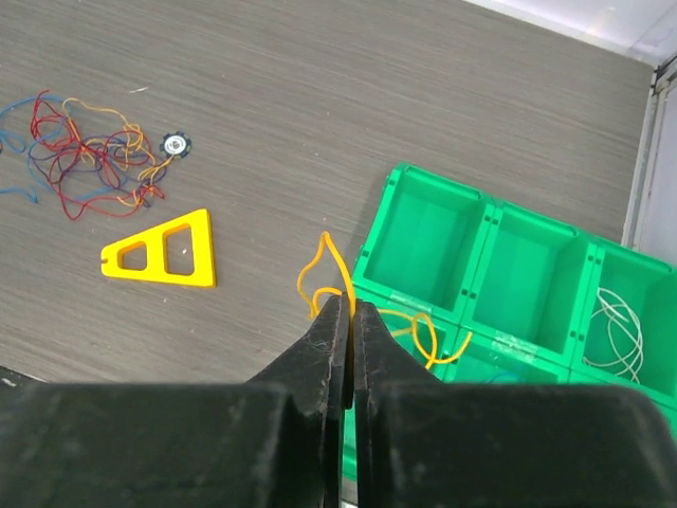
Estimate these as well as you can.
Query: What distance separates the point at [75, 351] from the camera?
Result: ~52.6 cm
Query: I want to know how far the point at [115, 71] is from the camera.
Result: ~63.4 cm
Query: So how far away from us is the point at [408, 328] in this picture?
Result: ~48.8 cm
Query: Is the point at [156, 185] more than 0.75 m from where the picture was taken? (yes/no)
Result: No
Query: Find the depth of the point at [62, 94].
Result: ~62.1 cm
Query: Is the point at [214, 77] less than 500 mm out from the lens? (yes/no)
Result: No
